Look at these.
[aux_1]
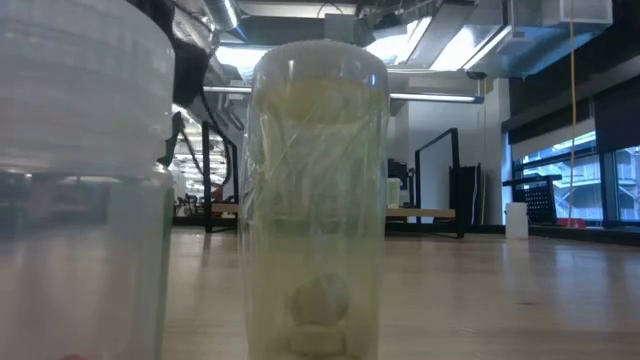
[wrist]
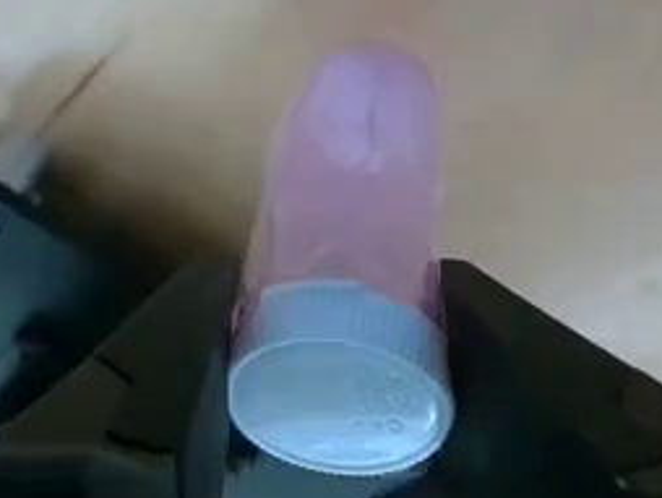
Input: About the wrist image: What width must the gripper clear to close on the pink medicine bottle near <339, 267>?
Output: 0.9 inches
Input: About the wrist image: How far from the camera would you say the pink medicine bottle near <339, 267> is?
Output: 3.8 inches
